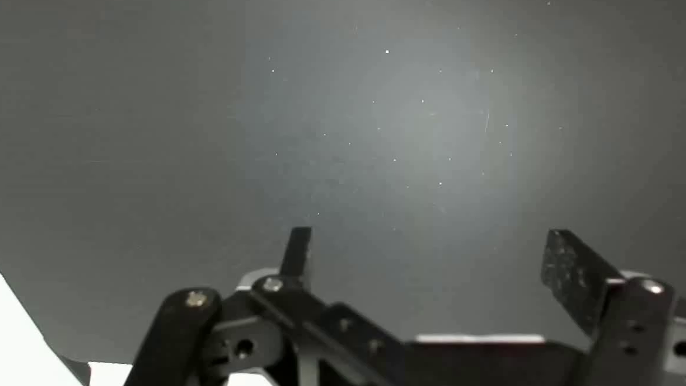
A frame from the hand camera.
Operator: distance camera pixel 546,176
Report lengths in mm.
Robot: 440 millimeters
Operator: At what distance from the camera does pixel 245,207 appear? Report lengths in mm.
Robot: 548 millimeters
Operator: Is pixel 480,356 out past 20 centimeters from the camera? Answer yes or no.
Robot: No
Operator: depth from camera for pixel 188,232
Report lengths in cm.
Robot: 58.9 centimeters
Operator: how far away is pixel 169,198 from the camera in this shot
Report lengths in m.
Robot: 0.566 meters
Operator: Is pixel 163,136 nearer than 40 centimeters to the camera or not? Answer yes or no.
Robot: No
